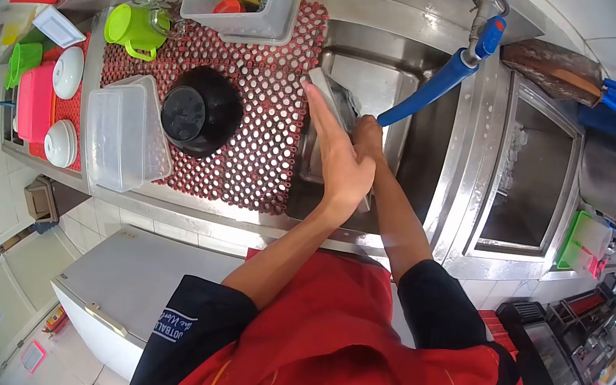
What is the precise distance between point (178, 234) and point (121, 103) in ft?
4.380

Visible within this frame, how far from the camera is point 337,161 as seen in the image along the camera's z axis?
0.933 feet

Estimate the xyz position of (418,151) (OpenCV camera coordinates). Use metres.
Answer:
(0.314, -0.115, 0.631)

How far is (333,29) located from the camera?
57.3 cm

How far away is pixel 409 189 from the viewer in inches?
26.22

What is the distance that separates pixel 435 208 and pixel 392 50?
0.385m

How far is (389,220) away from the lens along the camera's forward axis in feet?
1.273

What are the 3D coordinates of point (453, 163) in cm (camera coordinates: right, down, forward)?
(29.6, -5.9, 42.5)

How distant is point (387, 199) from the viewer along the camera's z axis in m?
0.410

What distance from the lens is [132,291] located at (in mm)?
1312

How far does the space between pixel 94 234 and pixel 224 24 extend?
247.4cm

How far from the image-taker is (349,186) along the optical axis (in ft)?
0.940

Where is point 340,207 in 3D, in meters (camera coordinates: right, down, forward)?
(0.040, 0.018, 0.291)

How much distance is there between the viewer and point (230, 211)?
49.9 centimetres

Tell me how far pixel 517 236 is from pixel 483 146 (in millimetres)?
364

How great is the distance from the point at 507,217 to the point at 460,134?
1.562 feet

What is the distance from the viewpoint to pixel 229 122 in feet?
1.636
